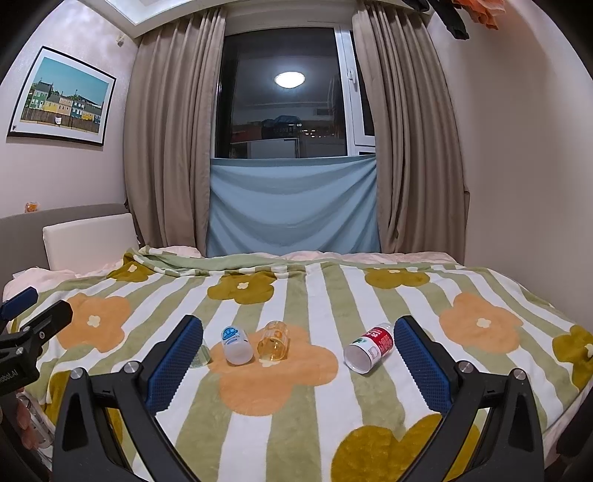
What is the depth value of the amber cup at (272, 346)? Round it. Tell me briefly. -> Estimated at 0.43 m.
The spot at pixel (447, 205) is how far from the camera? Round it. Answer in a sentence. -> I'd estimate 1.11 m.
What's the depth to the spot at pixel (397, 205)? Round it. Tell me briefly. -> Approximately 1.13 m.
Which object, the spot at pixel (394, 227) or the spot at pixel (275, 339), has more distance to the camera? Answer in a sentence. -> The spot at pixel (394, 227) is the farther one.
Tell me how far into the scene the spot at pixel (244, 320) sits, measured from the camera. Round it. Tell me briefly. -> 0.58 m from the camera.
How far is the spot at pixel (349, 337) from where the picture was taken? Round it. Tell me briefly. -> About 0.49 m from the camera.
